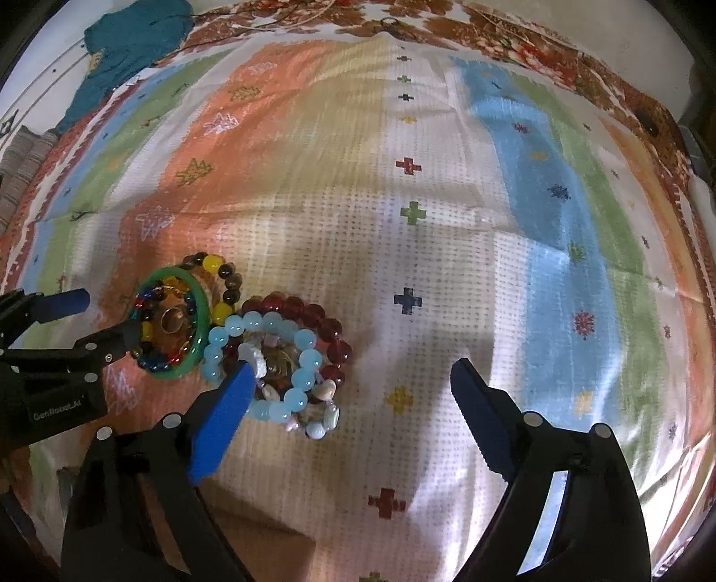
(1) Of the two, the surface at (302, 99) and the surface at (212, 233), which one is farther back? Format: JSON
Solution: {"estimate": "surface at (302, 99)"}
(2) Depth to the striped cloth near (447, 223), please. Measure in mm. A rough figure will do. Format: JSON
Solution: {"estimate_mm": 167}
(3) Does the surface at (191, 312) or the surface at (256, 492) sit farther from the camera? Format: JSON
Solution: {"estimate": "surface at (191, 312)"}
